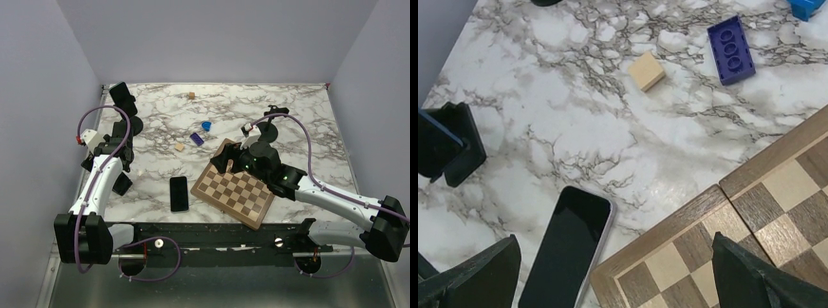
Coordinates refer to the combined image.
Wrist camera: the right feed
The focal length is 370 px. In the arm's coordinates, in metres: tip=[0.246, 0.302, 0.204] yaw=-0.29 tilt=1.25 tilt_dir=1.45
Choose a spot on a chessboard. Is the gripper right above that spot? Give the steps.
Chessboard: at (798, 186)
Going straight down, the gripper lands at: (728, 289)
Offset right in the picture ~ 0.066 m
Offset up in the picture ~ 0.068 m
Picture right, in the arm's axes = (cos(yaw), sin(yaw)) = (cos(-0.29), sin(-0.29)) = (0.958, -0.286)
Picture up, in the arm's axes = (-sin(yaw), cos(yaw)) = (0.286, 0.958)
Move = offset right * picture right + offset up * picture up = 0.066 * (0.958, -0.286) + 0.068 * (0.286, 0.958) = (0.083, 0.046) m
New position = tip + move = (0.246, 0.302) + (0.083, 0.046) = (0.329, 0.348) m
Distance to move = sqrt(0.083**2 + 0.046**2) = 0.095 m
Lined up (within 0.02 m)? 0.095 >= 0.02, so no
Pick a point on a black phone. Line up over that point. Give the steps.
Black phone: at (566, 259)
Going straight down, the gripper lands at: (728, 289)
Offset right in the picture ~ -0.157 m
Offset up in the picture ~ 0.037 m
Picture right, in the arm's axes = (cos(yaw), sin(yaw)) = (cos(-0.29), sin(-0.29)) = (0.958, -0.286)
Picture up, in the arm's axes = (-sin(yaw), cos(yaw)) = (0.286, 0.958)
Move = offset right * picture right + offset up * picture up = -0.157 * (0.958, -0.286) + 0.037 * (0.286, 0.958) = (-0.140, 0.080) m
New position = tip + move = (0.246, 0.302) + (-0.140, 0.080) = (0.106, 0.382) m
Distance to move = sqrt((-0.140)**2 + 0.080**2) = 0.161 m
Lined up before the move (within 0.02 m)? 0.161 >= 0.02, so no
